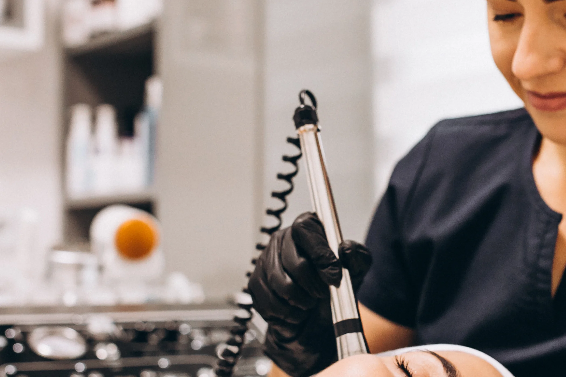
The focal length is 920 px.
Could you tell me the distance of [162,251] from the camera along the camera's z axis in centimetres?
244

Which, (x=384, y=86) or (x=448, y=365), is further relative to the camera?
(x=384, y=86)

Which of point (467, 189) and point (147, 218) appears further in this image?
point (147, 218)

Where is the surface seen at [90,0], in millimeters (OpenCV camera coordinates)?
(-567, -559, 2830)

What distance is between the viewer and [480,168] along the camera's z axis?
1277mm

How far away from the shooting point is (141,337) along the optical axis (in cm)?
162

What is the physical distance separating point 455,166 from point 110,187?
1589 mm

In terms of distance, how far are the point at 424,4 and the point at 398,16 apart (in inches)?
4.1

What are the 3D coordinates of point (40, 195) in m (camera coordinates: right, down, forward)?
(-0.74, 0.02, 2.91)

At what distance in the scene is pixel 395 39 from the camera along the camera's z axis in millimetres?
2292

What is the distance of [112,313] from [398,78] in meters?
0.97

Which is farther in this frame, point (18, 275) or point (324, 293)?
point (18, 275)

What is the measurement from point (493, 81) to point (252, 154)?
2.06 feet

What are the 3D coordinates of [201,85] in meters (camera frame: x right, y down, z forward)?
(-0.20, -0.26, 2.38)

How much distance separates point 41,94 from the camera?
9.57 feet

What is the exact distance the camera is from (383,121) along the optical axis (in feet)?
7.52

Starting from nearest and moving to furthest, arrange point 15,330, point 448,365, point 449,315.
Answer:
point 448,365, point 449,315, point 15,330

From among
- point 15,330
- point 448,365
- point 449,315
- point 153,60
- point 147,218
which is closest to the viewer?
point 448,365

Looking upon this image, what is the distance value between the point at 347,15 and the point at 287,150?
1.24 ft

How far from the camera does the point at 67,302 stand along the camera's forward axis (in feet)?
5.92

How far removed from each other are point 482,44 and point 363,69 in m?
0.38

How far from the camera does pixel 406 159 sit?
137 cm

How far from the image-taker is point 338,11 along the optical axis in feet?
7.59
